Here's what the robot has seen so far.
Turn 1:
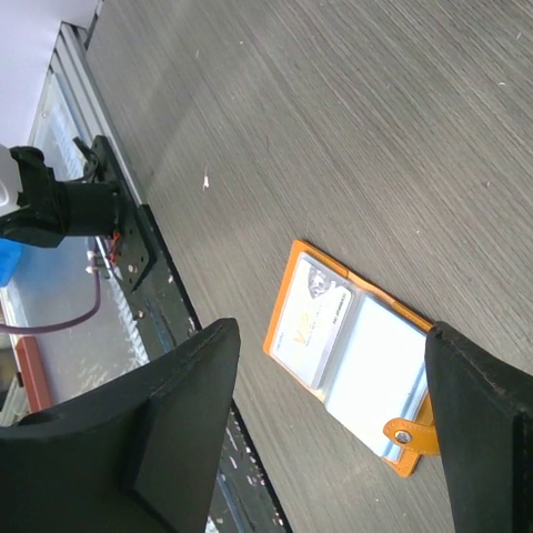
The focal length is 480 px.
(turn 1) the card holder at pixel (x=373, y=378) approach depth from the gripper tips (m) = 0.069
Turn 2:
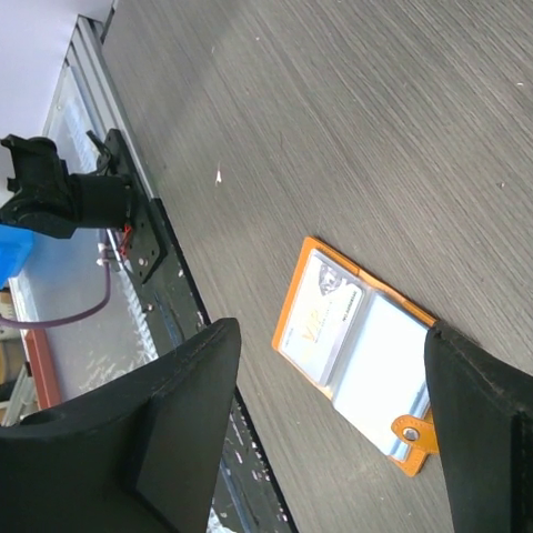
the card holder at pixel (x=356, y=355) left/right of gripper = right
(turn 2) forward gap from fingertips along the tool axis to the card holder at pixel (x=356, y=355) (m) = 0.088
